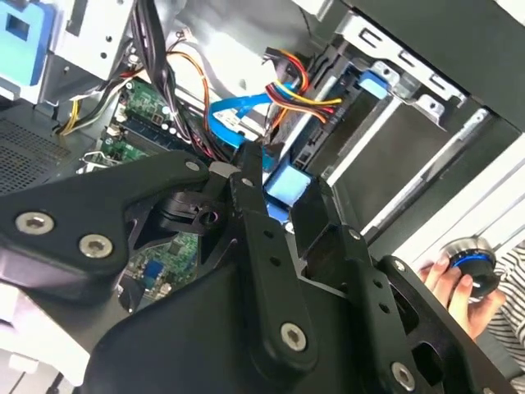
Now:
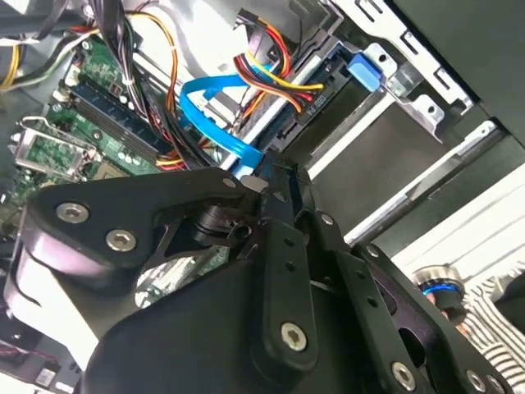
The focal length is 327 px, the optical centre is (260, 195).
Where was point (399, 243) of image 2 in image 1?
[421, 218]
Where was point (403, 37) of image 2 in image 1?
[400, 55]
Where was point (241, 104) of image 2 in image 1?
[267, 117]
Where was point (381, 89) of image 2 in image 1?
[389, 94]
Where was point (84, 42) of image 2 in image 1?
[127, 83]
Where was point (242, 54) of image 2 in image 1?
[272, 83]
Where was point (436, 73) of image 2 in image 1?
[431, 78]
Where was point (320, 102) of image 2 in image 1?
[340, 113]
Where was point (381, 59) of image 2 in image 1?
[385, 72]
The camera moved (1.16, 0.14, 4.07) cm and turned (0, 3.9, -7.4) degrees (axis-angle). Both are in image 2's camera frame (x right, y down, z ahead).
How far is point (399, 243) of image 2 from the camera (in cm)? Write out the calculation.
In image 1: (421, 218)
Lens distortion: small
With the camera's turn undone = (421, 218) rotated by (0, -3.9, 7.4) degrees = (390, 236)
Parallax in x = 390 - 399 = -9 px, too small to triangulate
Depth ≈ 17.9 cm
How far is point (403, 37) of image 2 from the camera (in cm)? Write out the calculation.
In image 1: (400, 55)
Lens distortion: small
With the camera's turn undone = (400, 55) rotated by (0, -3.9, 7.4) degrees = (391, 76)
Parallax in y = 76 - 37 = 39 px
Pixels from centre = 76 - 195 = -119 px
Depth = (focal length * move down - pixels from centre * move ahead) / parallax = (327 * 0.14 - (-119) * 4.07) / 39 = (45.78 - (-484.33)) / 39 = 530.11 / 39 = 13.6 cm
